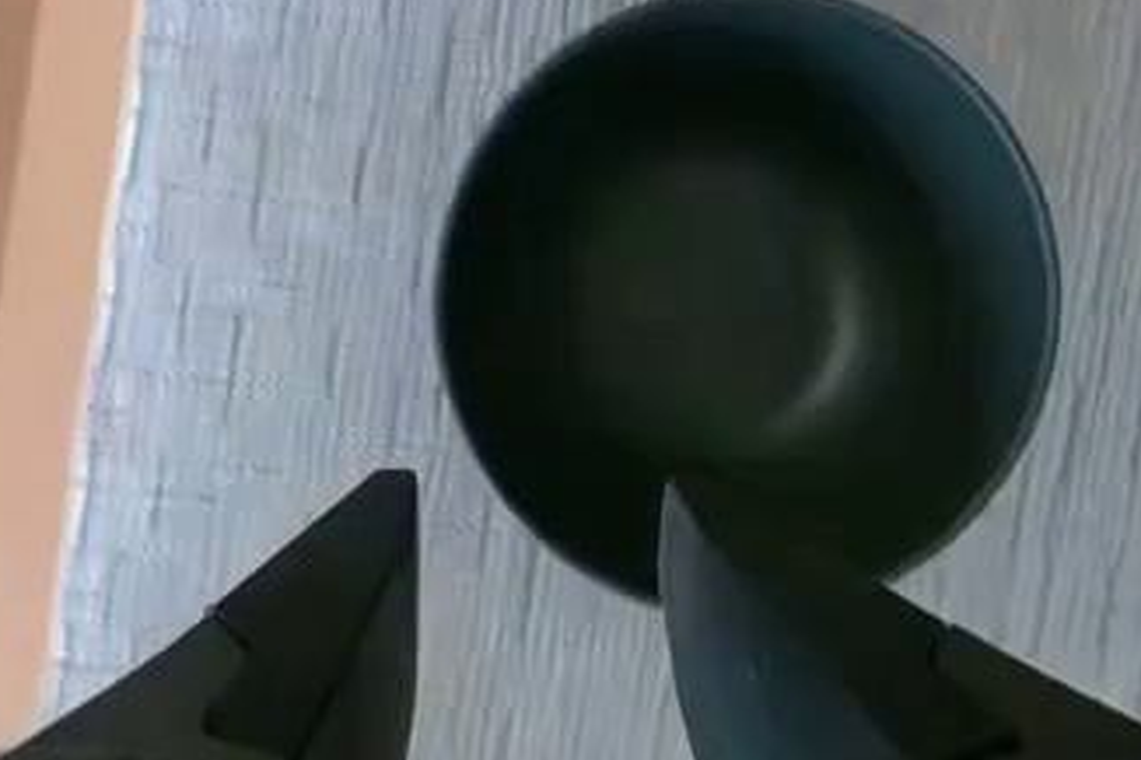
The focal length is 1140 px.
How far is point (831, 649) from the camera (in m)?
0.072
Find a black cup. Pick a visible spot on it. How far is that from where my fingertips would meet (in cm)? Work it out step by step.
Where the fingertips would meet: at (565, 538), depth ≈ 11.0 cm
Black cup: at (750, 257), depth ≈ 32.8 cm
Forward = object depth - fingertip depth = 32.8 - 11.0 = 21.8 cm
Right of the fingertips ≈ 7.4 cm
Down from the fingertips ≈ -4.3 cm
Total distance = √(forward² + right² + down²) = √(21.8² + 7.4² + (-4.3)²) = 23.4 cm
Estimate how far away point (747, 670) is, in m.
0.085
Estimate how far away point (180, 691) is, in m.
0.064
